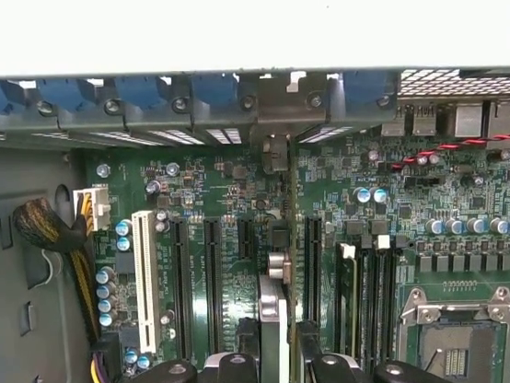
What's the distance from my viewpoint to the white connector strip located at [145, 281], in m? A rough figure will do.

0.22 meters from the camera.

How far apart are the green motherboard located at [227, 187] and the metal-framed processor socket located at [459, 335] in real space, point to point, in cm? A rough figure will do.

Just about 18 centimeters.

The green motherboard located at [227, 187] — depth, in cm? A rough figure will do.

Roughly 22 centimeters.

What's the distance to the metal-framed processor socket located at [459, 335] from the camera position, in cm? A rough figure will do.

It's 23 centimeters away.

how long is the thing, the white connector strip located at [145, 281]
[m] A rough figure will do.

My estimate is 0.09 meters.

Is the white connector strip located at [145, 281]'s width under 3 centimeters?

yes

